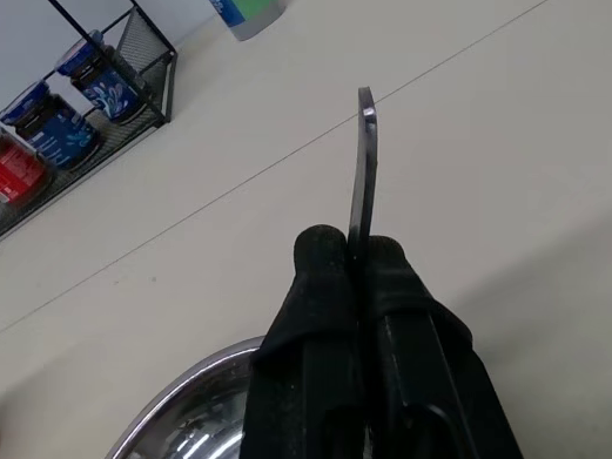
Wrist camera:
> Find the depth of the spot at (81, 292). Use centimeters. Format: JSON
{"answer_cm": 30.8}
> Camera distance of the spot at (233, 433) (centimeters)? Format: JSON
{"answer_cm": 15.2}
> Give me the depth of the spot at (134, 107). Use centimeters. Format: JSON
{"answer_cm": 47.6}
